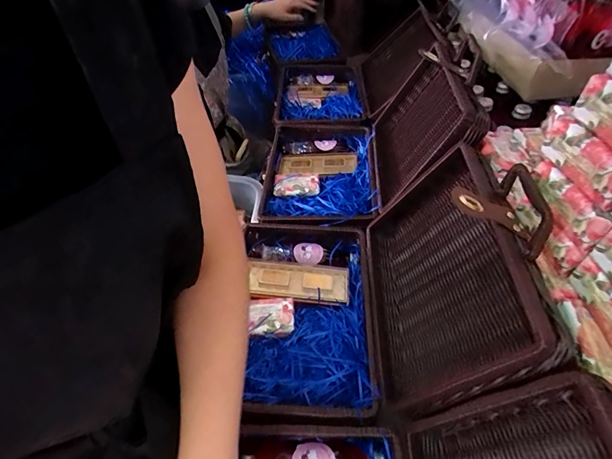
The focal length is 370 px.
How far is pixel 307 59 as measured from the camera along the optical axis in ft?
3.620

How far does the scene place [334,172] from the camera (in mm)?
769

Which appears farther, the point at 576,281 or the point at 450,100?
the point at 450,100

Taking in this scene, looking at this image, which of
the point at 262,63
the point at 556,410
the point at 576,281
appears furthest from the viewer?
the point at 262,63

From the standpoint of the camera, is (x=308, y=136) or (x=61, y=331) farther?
(x=308, y=136)

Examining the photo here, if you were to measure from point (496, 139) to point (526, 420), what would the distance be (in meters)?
0.374

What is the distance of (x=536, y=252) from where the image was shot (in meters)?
0.361

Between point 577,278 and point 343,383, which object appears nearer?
point 577,278

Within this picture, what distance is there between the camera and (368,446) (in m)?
0.432

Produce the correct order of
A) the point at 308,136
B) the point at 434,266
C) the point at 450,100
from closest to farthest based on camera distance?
the point at 434,266 < the point at 450,100 < the point at 308,136

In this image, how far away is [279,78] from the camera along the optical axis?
3.438 ft

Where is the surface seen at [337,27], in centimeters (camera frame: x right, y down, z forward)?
(9.8, -62.3, 114.1)

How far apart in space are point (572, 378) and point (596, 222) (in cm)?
13.9

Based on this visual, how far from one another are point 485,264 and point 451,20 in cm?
68.7

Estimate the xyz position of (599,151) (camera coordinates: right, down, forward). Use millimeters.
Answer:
(257, -69, 325)

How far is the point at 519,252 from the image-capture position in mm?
370

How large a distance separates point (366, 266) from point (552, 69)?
1.577ft

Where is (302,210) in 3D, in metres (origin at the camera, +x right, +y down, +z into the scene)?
(-0.006, -0.034, 0.674)

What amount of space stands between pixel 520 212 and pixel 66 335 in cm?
44.0

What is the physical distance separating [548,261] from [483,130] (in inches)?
9.19

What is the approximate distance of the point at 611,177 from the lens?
0.312 metres

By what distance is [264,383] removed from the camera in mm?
476

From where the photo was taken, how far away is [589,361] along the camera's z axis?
323 mm
